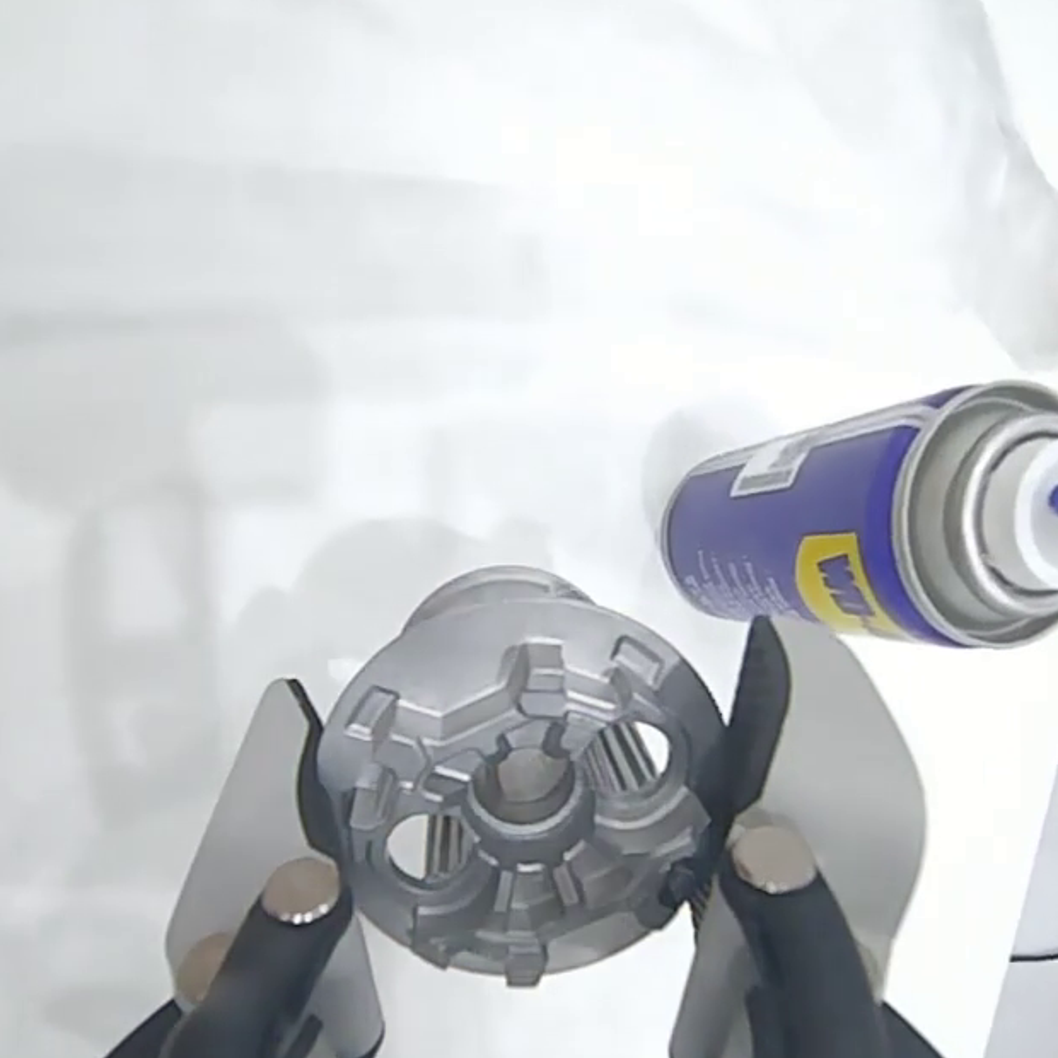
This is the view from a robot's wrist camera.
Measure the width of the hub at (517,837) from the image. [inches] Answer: I'd put it at 2.1 in.
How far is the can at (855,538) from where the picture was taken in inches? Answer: It's roughly 5.5 in from the lens.
